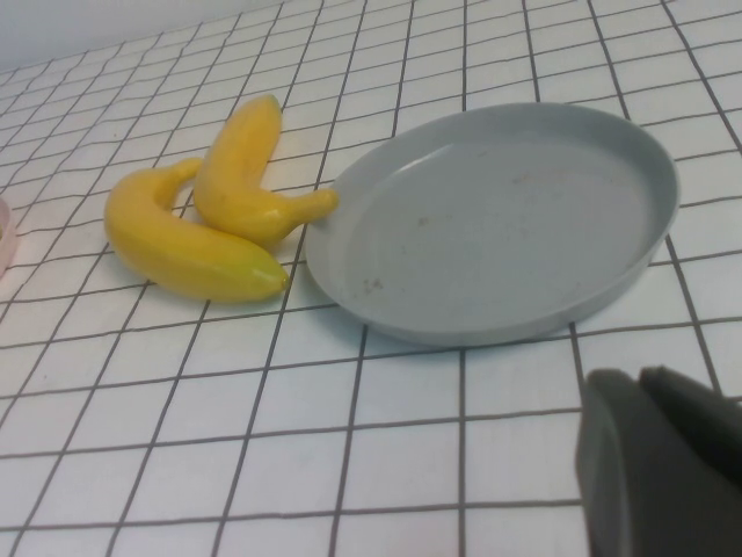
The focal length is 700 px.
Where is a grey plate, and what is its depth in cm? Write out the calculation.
Location: (499, 226)
Edge pixels: (306, 257), (678, 193)
Apparent size = sqrt((678 - 306)**2 + (257 - 193)**2) = 377 px
Physical size ~ 18.6 cm
Depth = focal length * physical size / apparent size = 700 * 18.6 / 377 = 34.5 cm
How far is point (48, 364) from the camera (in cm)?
40.1
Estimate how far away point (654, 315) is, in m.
0.304
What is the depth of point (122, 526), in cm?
30.2
